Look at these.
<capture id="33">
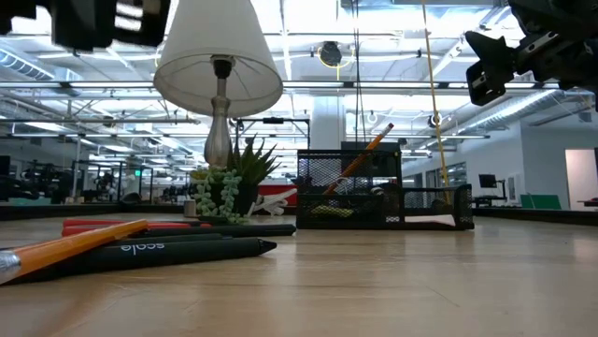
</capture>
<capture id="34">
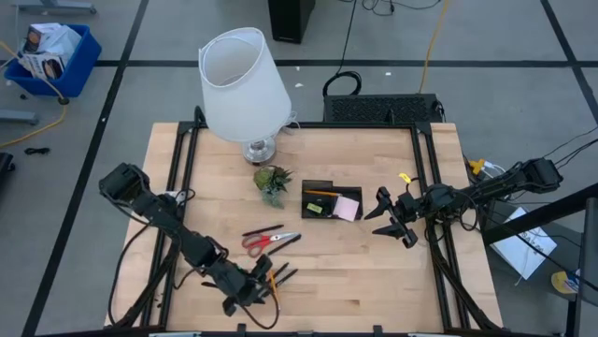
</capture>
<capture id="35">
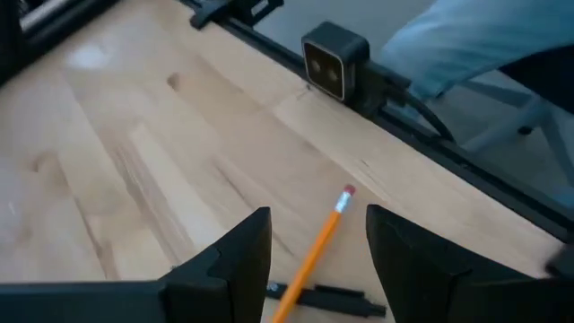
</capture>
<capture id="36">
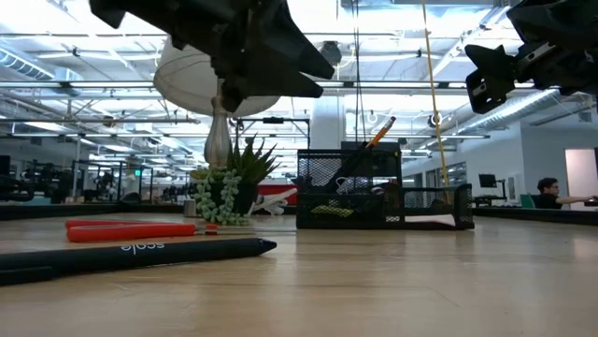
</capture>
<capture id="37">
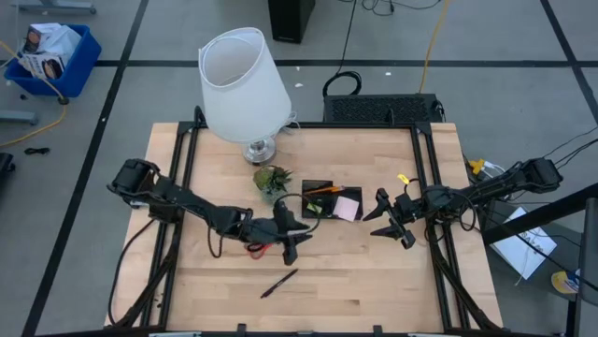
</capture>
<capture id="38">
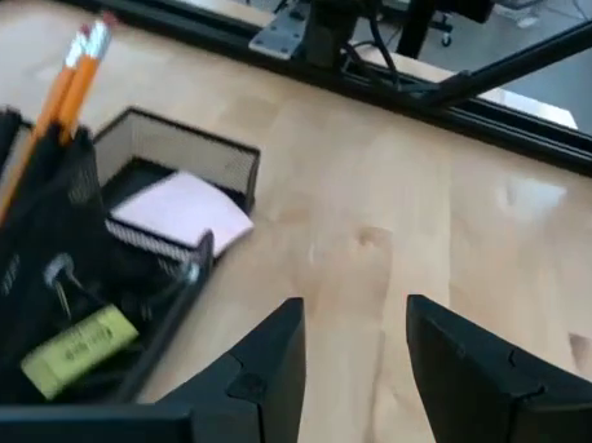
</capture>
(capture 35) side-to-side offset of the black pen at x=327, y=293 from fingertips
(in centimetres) 1.2 centimetres to the right
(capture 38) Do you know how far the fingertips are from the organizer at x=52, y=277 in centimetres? ~15.8 centimetres
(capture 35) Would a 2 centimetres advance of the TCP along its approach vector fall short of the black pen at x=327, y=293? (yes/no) yes
